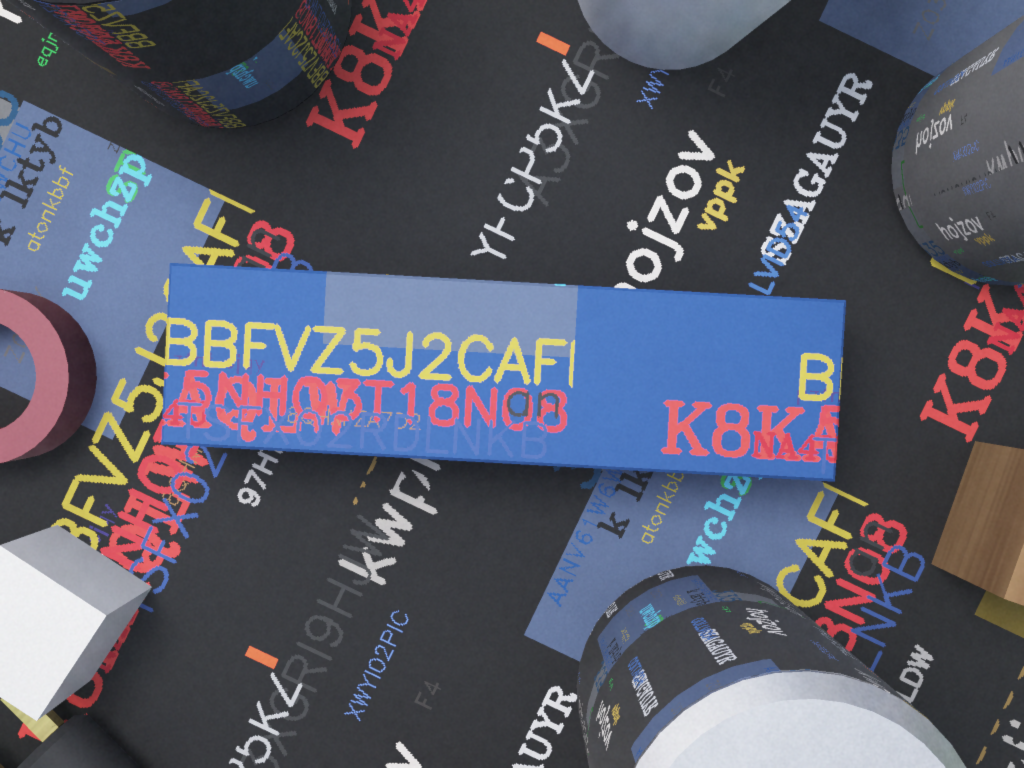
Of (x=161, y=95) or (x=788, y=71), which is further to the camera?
(x=788, y=71)

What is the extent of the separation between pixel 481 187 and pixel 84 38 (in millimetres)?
118

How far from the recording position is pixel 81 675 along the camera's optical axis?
284mm

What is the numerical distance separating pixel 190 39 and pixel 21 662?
0.552ft

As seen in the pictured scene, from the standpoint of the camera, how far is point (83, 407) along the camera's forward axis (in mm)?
293

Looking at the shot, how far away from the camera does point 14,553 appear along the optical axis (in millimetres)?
266

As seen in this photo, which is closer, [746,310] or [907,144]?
[746,310]

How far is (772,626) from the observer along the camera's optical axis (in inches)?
8.94

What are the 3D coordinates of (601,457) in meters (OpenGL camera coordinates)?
(0.023, -0.019, -0.260)

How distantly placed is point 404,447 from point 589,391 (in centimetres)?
5.0

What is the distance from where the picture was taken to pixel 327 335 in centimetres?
25.9

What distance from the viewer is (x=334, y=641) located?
0.30 m

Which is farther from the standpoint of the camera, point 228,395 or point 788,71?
point 788,71

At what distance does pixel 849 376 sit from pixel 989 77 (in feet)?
0.31

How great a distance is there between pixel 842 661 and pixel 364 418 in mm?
129

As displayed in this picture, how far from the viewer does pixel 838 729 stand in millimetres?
190

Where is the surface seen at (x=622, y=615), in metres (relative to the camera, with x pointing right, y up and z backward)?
(0.031, -0.064, -0.277)

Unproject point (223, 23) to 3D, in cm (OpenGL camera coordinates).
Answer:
(-6.4, 7.9, -22.0)

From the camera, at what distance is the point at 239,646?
0.30 metres

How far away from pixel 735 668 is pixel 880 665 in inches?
4.82

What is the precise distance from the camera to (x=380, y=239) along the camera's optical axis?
11.72 inches
